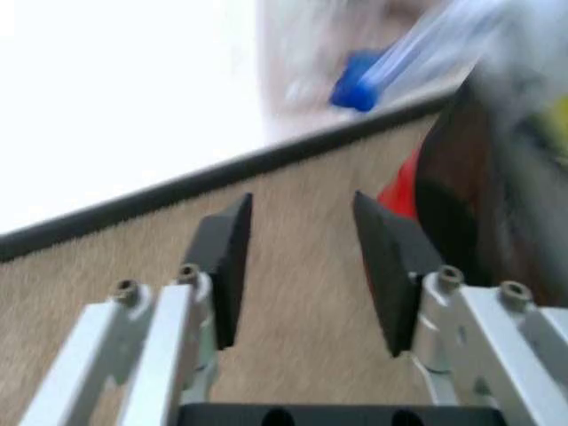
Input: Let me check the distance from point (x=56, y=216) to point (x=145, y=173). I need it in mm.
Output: 159 mm
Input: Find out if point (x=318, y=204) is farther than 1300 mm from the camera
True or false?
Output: False
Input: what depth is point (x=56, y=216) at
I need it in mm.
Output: 483 mm
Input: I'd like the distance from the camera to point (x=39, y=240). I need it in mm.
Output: 498 mm
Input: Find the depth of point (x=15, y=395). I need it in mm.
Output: 430 mm
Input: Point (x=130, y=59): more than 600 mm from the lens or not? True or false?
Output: False
